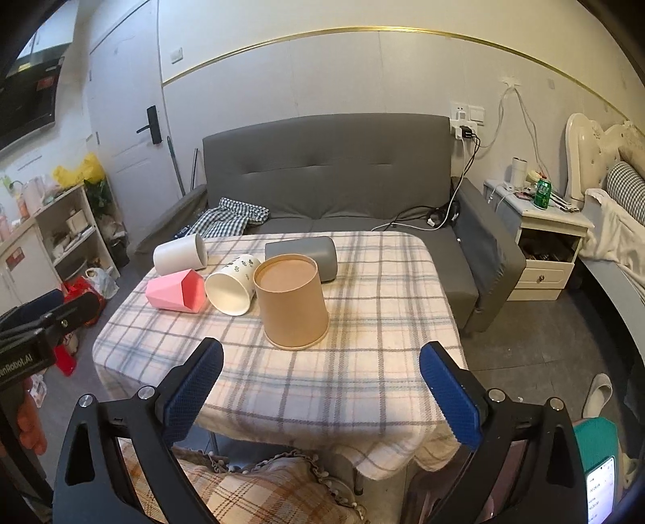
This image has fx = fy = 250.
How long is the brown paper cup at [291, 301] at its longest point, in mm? 118mm.
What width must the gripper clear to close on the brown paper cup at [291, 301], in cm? 7.4cm.
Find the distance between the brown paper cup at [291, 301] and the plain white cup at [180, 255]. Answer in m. 0.295m.
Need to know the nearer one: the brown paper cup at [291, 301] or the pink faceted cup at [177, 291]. The brown paper cup.
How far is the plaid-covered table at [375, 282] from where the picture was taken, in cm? 38.2cm.
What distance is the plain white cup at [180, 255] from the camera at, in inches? 16.5in.
